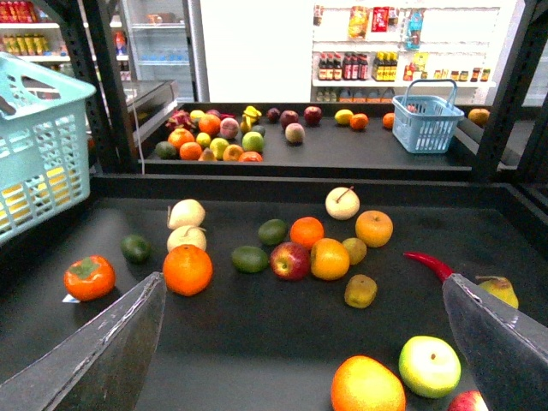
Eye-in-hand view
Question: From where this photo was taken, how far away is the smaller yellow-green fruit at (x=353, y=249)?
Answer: The smaller yellow-green fruit at (x=353, y=249) sits about 74.0 centimetres away.

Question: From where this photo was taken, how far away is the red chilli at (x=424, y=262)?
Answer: The red chilli at (x=424, y=262) sits about 75.0 centimetres away.

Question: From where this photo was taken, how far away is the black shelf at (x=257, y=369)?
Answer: The black shelf at (x=257, y=369) sits about 54.4 centimetres away.

